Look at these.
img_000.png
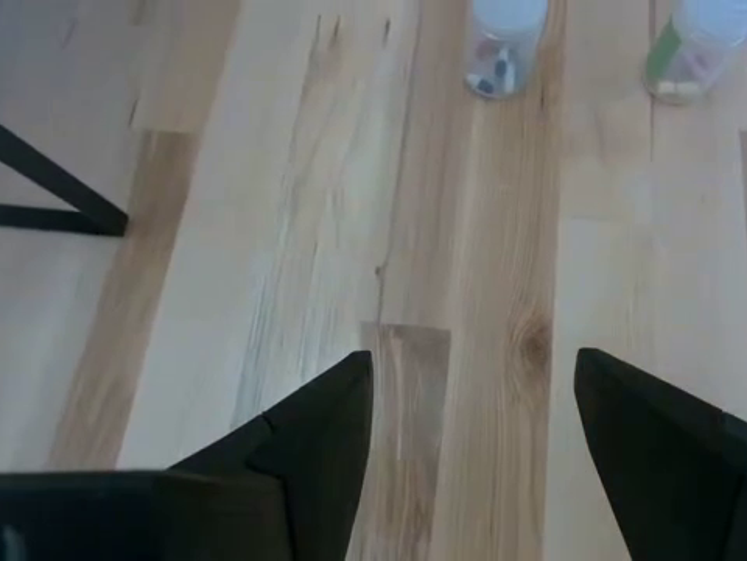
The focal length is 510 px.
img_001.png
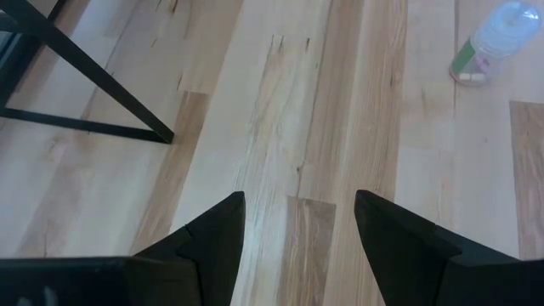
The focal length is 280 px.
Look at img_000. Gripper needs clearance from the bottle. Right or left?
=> Left
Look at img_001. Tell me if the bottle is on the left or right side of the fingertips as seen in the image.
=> Right
